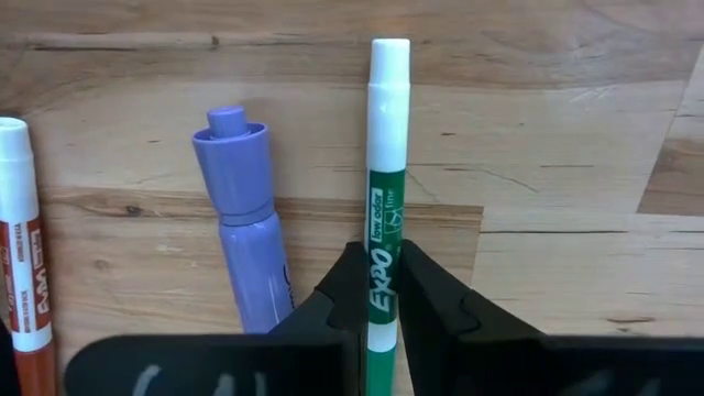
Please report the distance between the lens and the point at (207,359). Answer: 35 mm
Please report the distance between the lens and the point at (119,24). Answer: 86 mm
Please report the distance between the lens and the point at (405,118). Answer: 83 mm
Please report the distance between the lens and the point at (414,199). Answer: 100 mm
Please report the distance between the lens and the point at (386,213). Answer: 89 mm
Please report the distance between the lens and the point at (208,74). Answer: 90 mm
